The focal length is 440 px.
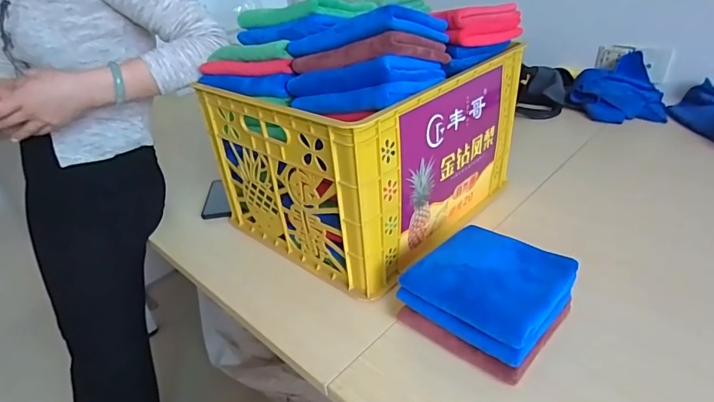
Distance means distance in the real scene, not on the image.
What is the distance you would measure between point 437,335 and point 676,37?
4.126 feet

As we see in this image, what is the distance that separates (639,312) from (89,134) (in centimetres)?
95.6

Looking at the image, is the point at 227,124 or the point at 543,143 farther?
the point at 543,143

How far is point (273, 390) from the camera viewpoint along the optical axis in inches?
50.42

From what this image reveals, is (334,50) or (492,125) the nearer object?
(334,50)

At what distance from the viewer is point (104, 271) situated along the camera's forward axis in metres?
1.084

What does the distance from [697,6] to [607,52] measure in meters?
0.246

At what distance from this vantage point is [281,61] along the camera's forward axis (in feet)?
2.128

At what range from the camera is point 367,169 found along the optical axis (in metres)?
0.560

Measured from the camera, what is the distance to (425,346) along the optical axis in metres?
0.574

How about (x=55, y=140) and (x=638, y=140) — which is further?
(x=638, y=140)

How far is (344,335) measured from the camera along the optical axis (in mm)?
622

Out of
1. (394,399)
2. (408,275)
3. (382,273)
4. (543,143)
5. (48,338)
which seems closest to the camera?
(394,399)

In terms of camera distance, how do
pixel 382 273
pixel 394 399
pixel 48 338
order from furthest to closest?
pixel 48 338
pixel 382 273
pixel 394 399

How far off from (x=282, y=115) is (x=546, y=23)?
1267 mm

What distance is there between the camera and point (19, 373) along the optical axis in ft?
5.914

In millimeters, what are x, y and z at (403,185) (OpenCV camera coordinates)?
(68, -22, 631)

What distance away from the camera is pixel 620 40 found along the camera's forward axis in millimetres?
1375

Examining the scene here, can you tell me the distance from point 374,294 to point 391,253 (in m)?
0.068

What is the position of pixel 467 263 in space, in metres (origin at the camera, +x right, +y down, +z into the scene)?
(0.149, 0.084, 0.589)

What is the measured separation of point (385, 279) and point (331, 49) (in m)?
0.351

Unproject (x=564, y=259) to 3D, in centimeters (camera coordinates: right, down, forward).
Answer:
(28.2, 8.0, 59.7)

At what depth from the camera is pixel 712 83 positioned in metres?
1.258
